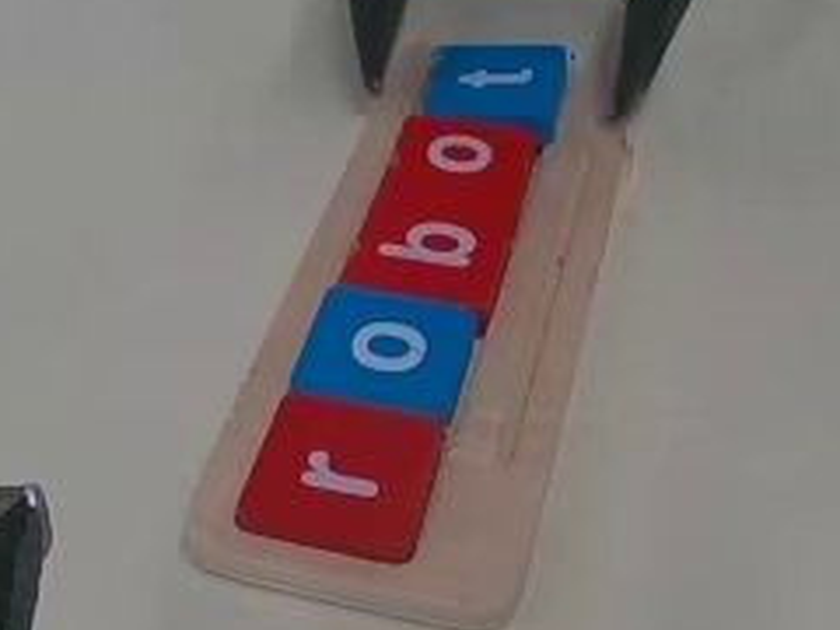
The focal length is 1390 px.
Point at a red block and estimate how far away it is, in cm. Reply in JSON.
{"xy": [344, 474], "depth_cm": 22.2}
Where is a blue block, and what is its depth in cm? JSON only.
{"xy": [383, 351], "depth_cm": 23.8}
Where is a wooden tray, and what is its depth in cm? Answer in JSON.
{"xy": [477, 551], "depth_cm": 21.8}
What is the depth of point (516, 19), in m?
0.33
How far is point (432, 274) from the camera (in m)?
0.25
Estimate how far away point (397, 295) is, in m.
0.25
